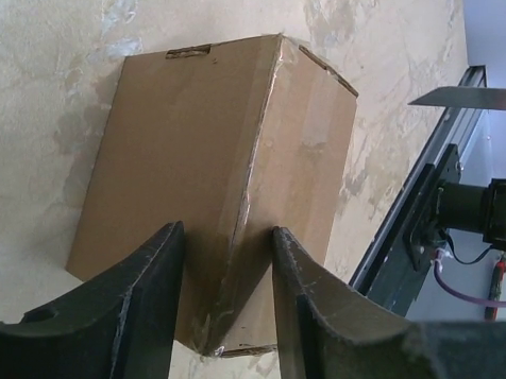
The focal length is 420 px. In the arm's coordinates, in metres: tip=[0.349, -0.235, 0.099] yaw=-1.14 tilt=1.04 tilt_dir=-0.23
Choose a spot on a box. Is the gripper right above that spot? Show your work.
Box: pixel (211, 160)
Going straight down, the gripper lands at: (226, 231)
Gap right in the picture ≈ -0.002 m
Gap up in the picture ≈ 0.025 m
Picture right, in the arm's axes = (cos(yaw), sin(yaw)) = (cos(-1.14), sin(-1.14)) = (0.418, -0.909)
Picture up, in the arm's axes = (-sin(yaw), cos(yaw)) = (0.909, 0.418)
Move = gap right × picture right + gap up × picture up = -0.002 × (0.418, -0.909) + 0.025 × (0.909, 0.418) = (0.022, 0.012) m
Target = tip + move = (0.349, -0.235) + (0.022, 0.012) = (0.371, -0.223) m
Distance to move = √(0.022² + 0.012²) = 0.025 m
Lined up (within 0.02 m)? 0.025 ≥ 0.02, so no
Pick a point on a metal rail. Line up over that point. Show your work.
Metal rail: pixel (412, 224)
Going straight down, the gripper lands at: (226, 231)
Gap right in the picture ≈ 0.413 m
Gap up in the picture ≈ -0.086 m
Picture right, in the arm's axes = (cos(yaw), sin(yaw)) = (cos(-1.14), sin(-1.14)) = (0.418, -0.909)
Picture up, in the arm's axes = (-sin(yaw), cos(yaw)) = (0.909, 0.418)
Move = gap right × picture right + gap up × picture up = 0.413 × (0.418, -0.909) + (-0.086) × (0.909, 0.418) = (0.094, -0.411) m
Target = tip + move = (0.349, -0.235) + (0.094, -0.411) = (0.443, -0.646) m
Distance to move = √(0.094² + (-0.411)²) = 0.422 m
Lined up before moving (within 0.02 m)? 0.422 ≥ 0.02, so no
